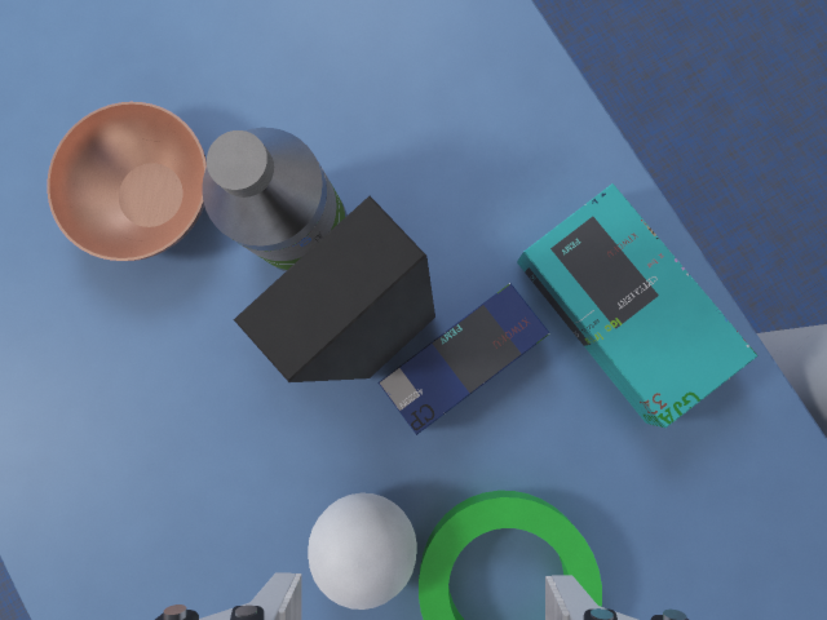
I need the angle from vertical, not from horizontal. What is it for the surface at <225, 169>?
~90°.

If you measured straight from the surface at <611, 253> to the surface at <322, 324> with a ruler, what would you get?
~10 inches.

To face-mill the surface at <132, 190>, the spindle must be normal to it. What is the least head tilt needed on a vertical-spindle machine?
~0°.

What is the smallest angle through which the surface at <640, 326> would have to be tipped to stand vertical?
~90°.

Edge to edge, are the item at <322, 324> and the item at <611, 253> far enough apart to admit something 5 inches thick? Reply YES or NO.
NO.

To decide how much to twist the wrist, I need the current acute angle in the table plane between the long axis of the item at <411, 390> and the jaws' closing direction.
~37°.

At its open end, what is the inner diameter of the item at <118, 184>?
~4 inches.

